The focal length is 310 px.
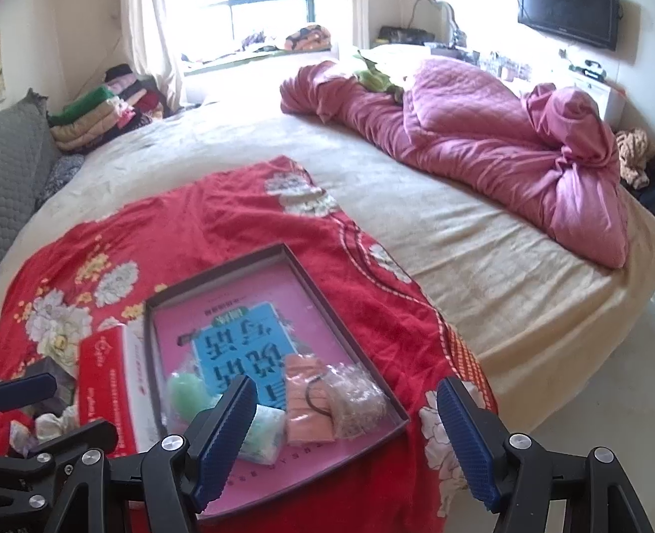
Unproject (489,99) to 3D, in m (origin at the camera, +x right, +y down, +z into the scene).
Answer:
(0.443, -0.490, 0.695)

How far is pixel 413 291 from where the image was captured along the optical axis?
0.39 meters

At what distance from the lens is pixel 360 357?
1.006ft

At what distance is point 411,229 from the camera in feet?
1.64

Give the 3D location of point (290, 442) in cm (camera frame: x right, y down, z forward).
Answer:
(-3.7, 16.1, 25.2)

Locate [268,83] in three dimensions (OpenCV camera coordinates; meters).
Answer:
(-0.582, -1.734, 2.520)

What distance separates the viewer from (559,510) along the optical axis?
43.8cm

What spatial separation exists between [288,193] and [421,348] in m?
0.41

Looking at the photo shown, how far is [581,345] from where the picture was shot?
312 millimetres

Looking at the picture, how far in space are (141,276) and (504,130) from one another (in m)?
0.85

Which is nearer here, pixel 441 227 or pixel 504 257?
pixel 504 257

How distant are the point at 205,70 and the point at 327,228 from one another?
2.71 meters

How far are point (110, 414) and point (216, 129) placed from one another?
1.15 metres

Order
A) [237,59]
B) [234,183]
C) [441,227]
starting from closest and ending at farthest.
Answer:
[441,227] < [234,183] < [237,59]

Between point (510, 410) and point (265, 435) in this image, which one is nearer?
point (265, 435)

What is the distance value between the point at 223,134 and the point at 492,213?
0.94 m

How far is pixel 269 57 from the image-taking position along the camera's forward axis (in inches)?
94.20

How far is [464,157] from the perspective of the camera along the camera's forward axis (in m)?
0.58

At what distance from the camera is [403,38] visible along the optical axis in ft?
7.97

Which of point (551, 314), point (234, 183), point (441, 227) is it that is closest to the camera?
point (551, 314)

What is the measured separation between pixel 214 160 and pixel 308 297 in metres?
0.64

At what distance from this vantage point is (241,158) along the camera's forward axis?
80.9 centimetres

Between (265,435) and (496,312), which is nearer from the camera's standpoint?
(265,435)
